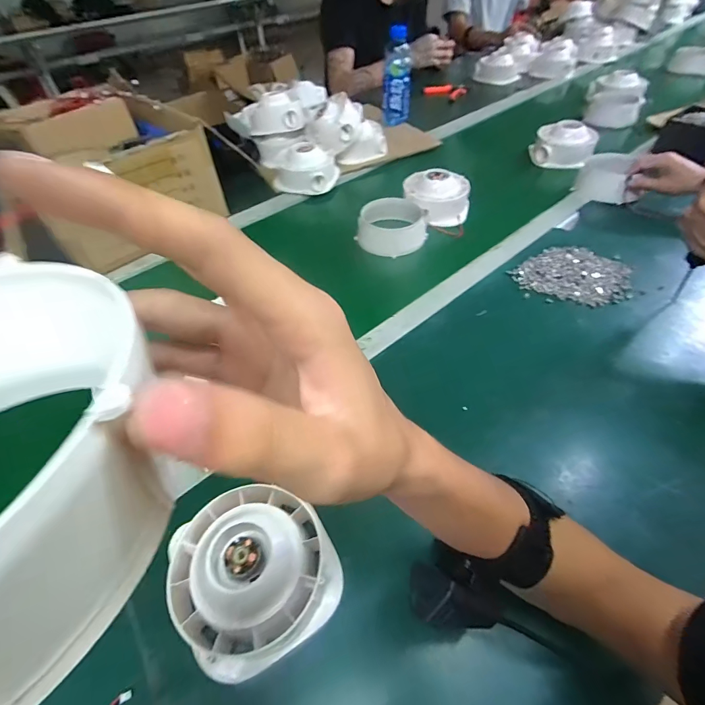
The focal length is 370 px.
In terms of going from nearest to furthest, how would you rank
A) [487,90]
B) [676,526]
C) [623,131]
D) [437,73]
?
[676,526], [623,131], [487,90], [437,73]

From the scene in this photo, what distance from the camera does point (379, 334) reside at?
543mm

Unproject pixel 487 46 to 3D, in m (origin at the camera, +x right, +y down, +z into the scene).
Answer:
(0.580, -1.318, 1.611)

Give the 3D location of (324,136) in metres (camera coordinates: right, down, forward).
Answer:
(-0.063, -0.488, 0.844)

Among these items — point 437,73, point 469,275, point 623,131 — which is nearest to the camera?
point 469,275

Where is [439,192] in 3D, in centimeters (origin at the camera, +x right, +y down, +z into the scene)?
(16.5, -30.6, 71.4)

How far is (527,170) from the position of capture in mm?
870

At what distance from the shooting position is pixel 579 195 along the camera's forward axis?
2.472 feet

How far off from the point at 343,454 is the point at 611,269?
0.664 meters

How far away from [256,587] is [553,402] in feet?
1.381

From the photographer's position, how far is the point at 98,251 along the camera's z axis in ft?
2.016

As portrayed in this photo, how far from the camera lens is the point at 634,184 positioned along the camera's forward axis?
71.2 centimetres

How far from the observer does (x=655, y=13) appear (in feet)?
4.569

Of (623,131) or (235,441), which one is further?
(623,131)

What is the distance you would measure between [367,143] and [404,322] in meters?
0.541

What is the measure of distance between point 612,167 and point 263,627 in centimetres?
90.7

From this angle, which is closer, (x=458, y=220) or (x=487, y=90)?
(x=458, y=220)

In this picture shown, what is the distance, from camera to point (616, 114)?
95.5cm

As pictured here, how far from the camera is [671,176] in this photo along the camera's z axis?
25.81 inches

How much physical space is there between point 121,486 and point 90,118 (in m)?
0.844

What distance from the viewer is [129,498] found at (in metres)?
0.083

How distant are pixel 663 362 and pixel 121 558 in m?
0.626

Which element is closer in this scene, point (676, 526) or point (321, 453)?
point (321, 453)
